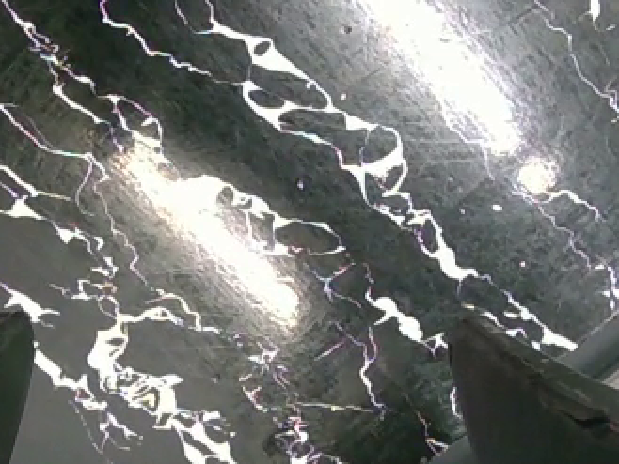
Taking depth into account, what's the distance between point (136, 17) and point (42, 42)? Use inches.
About 1.5 inches.
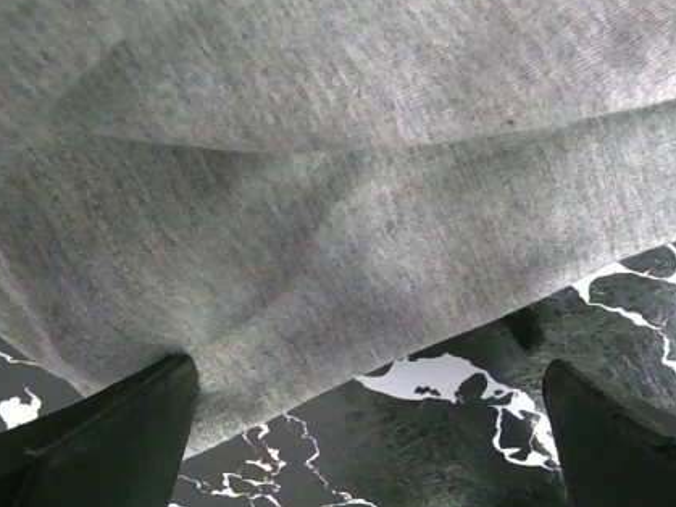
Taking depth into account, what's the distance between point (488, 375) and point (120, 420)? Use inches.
About 3.5 inches.
